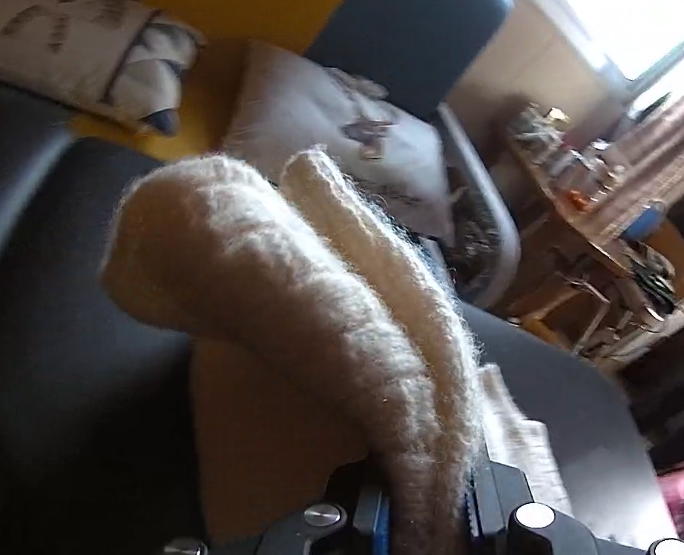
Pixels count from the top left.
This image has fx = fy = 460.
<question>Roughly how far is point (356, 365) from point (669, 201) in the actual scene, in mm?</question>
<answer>Close to 2389 mm.</answer>
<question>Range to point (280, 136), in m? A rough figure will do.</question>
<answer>0.76 m.</answer>
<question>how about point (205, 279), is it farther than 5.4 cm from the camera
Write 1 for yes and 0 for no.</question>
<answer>1</answer>
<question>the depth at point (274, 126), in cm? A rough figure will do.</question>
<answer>Depth: 75 cm.</answer>
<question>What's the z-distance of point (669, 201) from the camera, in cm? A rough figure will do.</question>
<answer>182 cm.</answer>
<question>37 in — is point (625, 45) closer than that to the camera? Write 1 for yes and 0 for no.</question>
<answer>0</answer>
